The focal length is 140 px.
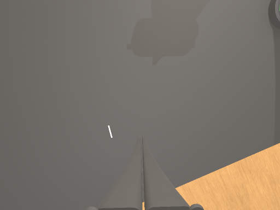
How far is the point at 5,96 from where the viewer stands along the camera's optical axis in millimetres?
363

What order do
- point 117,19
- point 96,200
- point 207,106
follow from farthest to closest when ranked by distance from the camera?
point 96,200, point 207,106, point 117,19

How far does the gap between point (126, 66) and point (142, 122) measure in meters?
0.146

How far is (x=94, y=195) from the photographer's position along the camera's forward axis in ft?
1.336

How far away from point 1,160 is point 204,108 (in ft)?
1.852

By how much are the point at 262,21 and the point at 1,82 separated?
643 mm

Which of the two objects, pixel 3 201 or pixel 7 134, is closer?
pixel 7 134

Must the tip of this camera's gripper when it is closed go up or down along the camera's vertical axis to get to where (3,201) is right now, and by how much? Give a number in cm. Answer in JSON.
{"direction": "down", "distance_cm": 24.9}

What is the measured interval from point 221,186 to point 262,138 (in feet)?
3.427

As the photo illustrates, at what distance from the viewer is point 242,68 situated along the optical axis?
1.127ft

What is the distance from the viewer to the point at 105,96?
36.0 cm

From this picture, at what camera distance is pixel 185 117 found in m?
0.366

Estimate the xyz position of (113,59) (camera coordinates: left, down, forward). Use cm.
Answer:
(6.4, -10.9, 34.4)

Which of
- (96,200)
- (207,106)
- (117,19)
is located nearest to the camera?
(117,19)

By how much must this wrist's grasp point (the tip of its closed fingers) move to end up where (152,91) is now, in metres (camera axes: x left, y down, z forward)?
(-0.029, -0.066, 0.220)

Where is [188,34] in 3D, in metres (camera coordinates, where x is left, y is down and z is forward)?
(-0.113, -0.164, 0.333)

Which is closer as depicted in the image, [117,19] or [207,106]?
[117,19]

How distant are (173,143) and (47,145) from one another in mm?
339

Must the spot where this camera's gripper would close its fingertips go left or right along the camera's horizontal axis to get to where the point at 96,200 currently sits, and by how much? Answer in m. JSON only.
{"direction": "left", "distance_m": 0.125}

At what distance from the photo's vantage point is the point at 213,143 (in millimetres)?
376

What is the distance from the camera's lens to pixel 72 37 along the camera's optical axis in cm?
33.7

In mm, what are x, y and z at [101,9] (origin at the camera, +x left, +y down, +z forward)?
(88, -217, 326)

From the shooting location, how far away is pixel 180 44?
1.103 feet

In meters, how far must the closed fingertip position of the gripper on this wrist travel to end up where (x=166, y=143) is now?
0.261

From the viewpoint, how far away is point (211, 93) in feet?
1.163

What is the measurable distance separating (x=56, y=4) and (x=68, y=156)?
37.7cm

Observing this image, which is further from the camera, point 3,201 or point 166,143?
point 3,201
